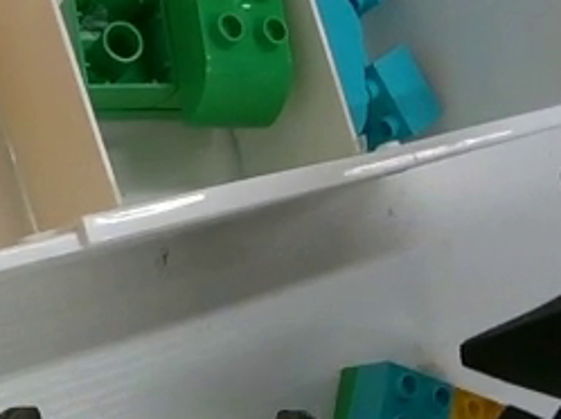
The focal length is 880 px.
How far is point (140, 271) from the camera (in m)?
0.309
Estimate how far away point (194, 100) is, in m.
0.269
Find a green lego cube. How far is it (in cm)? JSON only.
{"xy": [228, 25], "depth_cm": 26.7}
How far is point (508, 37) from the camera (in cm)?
31.3
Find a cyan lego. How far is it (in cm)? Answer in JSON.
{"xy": [393, 408], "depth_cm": 31.9}
